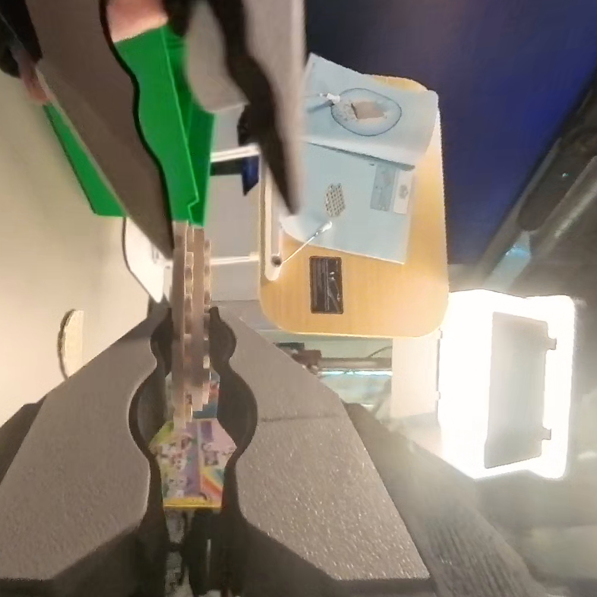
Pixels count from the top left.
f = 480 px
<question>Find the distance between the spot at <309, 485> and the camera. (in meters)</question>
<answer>0.077 m.</answer>
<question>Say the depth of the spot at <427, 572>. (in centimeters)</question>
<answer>6.7 cm.</answer>
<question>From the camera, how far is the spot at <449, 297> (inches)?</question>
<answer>26.3 in.</answer>
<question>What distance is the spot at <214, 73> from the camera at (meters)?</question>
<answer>0.185 m.</answer>
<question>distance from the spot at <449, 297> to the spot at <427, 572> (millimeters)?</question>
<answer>623 mm.</answer>
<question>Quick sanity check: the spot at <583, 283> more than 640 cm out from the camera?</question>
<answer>No.</answer>
